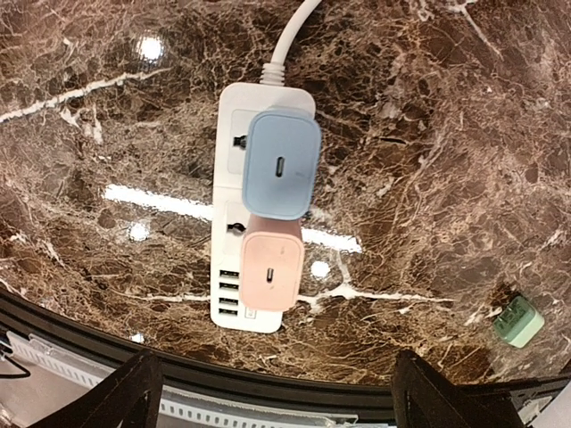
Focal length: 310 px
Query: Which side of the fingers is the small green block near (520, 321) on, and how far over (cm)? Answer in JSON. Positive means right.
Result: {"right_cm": 22.0}
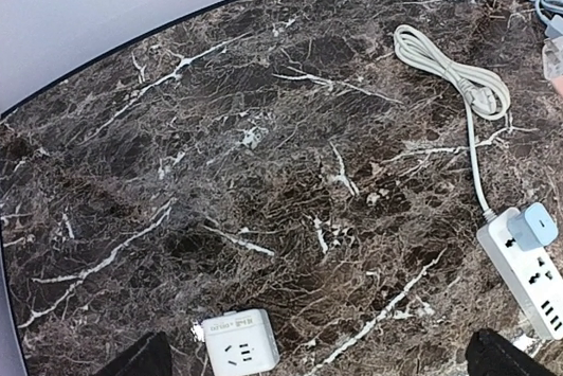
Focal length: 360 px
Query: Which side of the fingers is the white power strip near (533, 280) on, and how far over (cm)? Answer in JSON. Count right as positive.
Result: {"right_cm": 23.0}
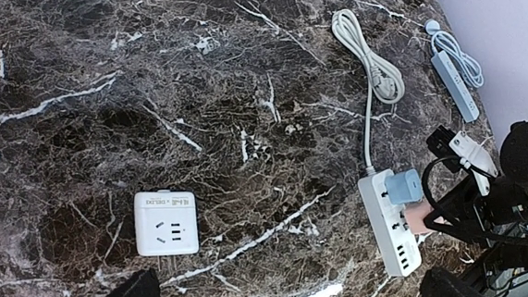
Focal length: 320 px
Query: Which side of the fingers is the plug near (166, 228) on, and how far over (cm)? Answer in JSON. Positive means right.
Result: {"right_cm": -10.9}
